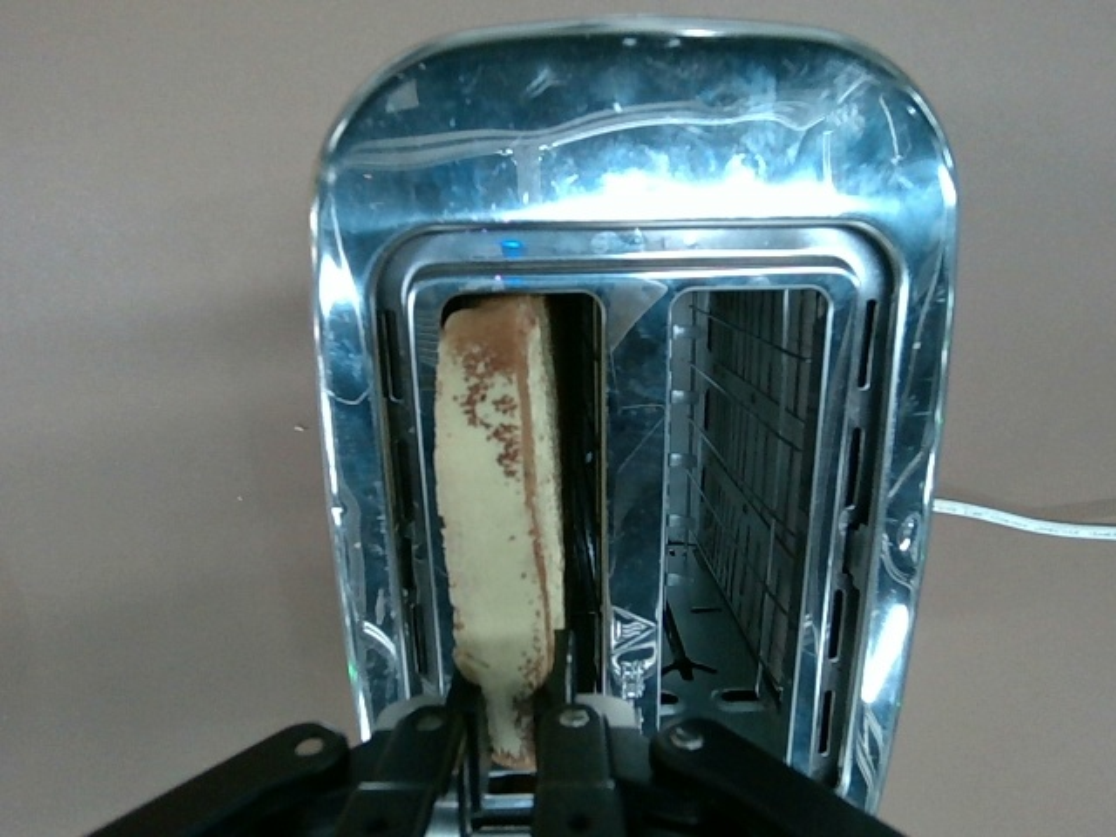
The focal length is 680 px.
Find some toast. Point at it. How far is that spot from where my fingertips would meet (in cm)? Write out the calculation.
Where the fingertips would meet: at (517, 667), depth ≈ 16.4 cm
Toast: at (503, 539), depth ≈ 12.9 cm
Forward = object depth − fingertip depth = 12.9 − 16.4 = -3.5 cm
Right of the fingertips ≈ 0.0 cm
Down from the fingertips ≈ -3.7 cm
Distance = √(forward² + right² + down²) = √((-3.5)² + 0.0² + (-3.7)²) = 5.1 cm
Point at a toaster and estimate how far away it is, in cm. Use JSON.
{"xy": [639, 419], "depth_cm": 15.9}
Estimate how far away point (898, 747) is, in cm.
40.7
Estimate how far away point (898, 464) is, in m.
0.17
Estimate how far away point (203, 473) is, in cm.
34.7
